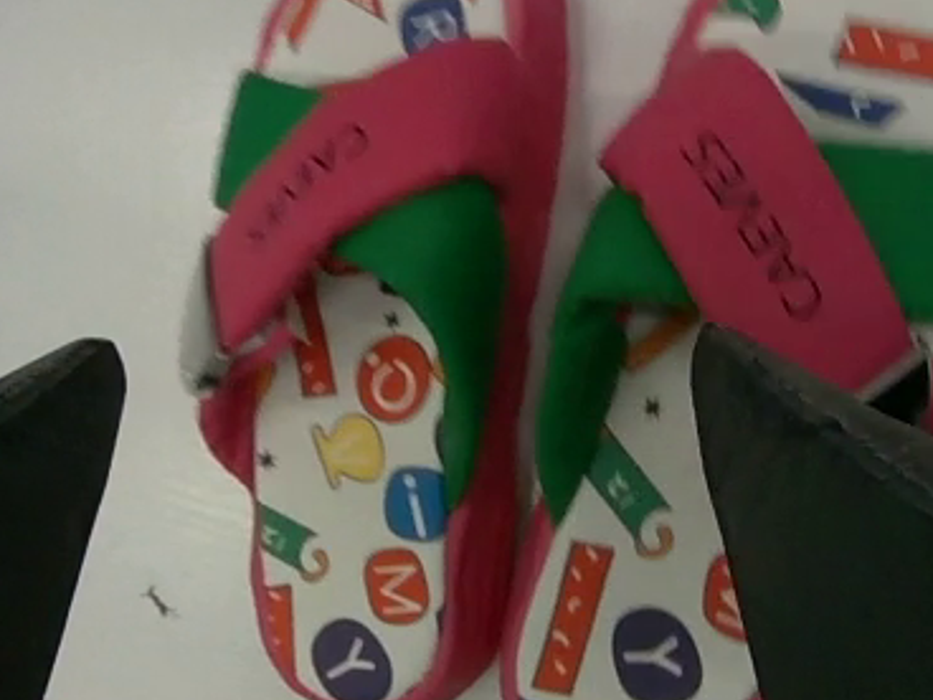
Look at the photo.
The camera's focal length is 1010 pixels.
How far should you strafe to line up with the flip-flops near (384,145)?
0.8 cm left.
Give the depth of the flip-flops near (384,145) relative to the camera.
About 25.5 cm.
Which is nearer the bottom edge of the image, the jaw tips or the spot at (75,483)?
The spot at (75,483).
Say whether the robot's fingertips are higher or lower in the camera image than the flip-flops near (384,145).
Lower.
